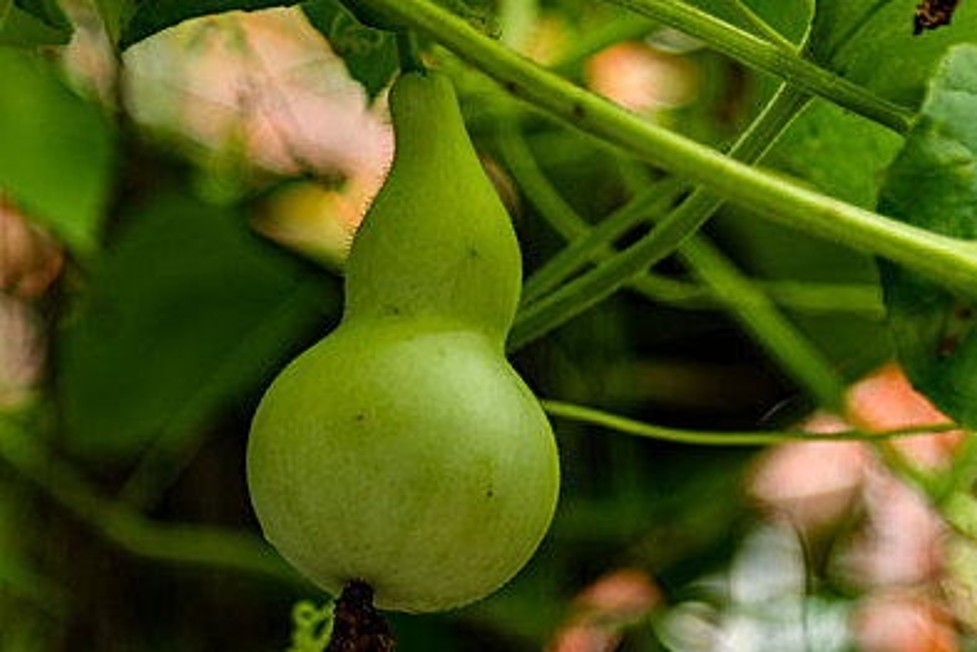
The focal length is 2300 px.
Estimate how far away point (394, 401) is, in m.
0.560
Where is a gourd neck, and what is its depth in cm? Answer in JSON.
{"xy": [433, 225], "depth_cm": 61.1}
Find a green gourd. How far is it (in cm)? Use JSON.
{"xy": [411, 391], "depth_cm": 56.2}
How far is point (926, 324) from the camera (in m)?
0.590
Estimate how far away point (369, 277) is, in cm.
61.0
